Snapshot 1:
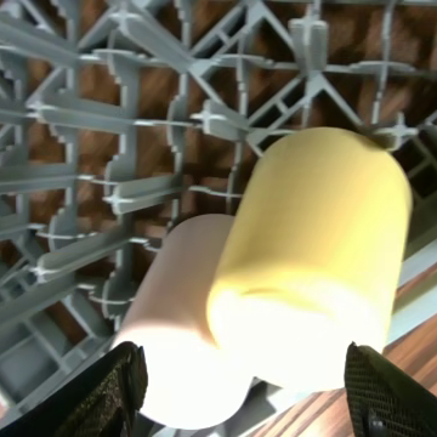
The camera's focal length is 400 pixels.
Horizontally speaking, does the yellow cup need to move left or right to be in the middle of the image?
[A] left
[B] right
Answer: [A] left
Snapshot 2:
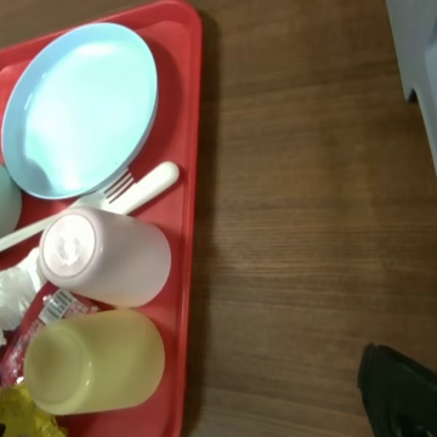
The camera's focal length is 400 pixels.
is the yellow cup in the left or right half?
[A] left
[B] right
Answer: [A] left
